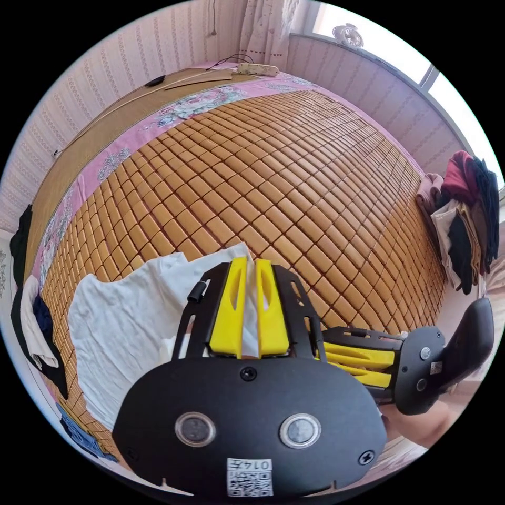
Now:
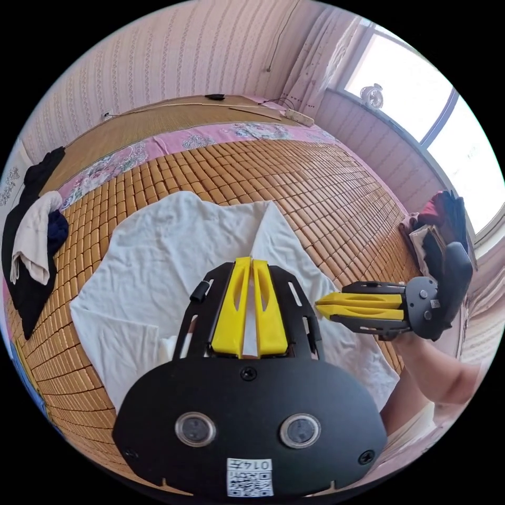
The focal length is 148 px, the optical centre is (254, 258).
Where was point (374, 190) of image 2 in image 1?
[377, 146]
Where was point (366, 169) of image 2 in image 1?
[361, 116]
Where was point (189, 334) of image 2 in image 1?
on the gripper
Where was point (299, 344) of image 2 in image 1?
on the gripper
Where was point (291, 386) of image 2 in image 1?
on the gripper
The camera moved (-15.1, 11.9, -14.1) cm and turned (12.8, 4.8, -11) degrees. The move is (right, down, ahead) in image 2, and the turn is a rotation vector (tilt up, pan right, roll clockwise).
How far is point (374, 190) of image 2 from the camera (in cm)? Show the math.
Match in image 1: (377, 146)
Lens distortion: too large to triangulate
Estimated depth ≈ 49.8 cm
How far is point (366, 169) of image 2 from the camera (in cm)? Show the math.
Match in image 1: (361, 116)
Lens distortion: too large to triangulate
Estimated depth ≈ 59.9 cm
